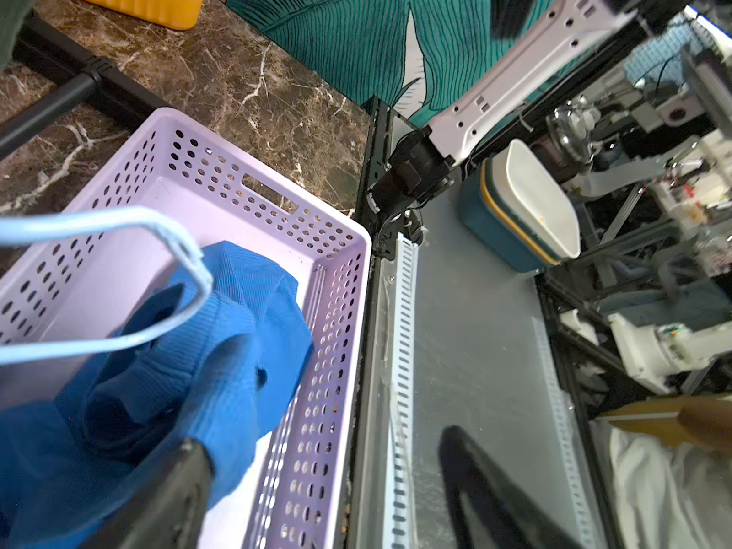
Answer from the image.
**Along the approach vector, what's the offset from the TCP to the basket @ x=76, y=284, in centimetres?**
16.8 centimetres

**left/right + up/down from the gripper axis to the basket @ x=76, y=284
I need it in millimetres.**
Left by 213 millimetres, down by 45 millimetres

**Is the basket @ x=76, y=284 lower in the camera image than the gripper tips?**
No

